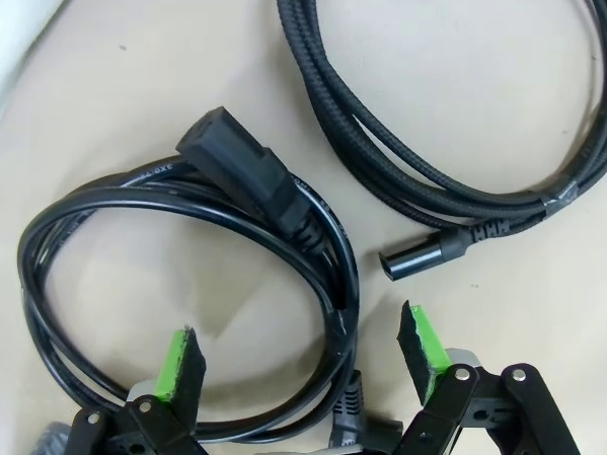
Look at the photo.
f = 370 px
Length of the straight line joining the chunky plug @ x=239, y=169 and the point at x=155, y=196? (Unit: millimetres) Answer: about 30 mm
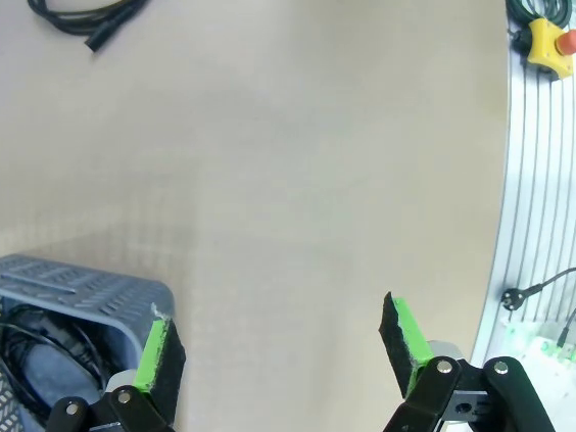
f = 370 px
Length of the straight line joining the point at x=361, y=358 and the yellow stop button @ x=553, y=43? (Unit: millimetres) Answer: about 533 mm
